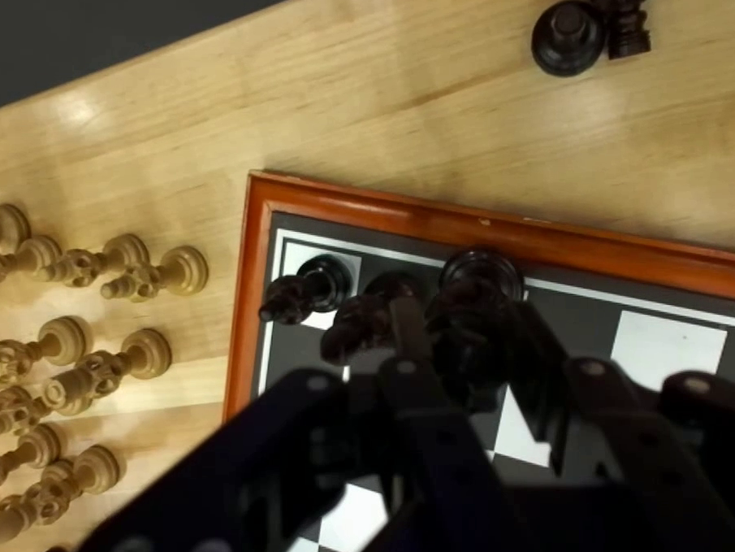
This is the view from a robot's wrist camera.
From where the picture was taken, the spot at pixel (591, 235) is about 264 mm away.
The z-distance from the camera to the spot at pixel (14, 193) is 372 mm.
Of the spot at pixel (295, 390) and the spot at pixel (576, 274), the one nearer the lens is the spot at pixel (295, 390).
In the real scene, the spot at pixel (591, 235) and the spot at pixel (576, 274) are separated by 19 mm, point to point.
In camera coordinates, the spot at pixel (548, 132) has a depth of 276 mm.
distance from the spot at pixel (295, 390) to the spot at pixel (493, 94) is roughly 210 mm
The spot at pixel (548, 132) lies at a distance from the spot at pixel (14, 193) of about 321 mm.
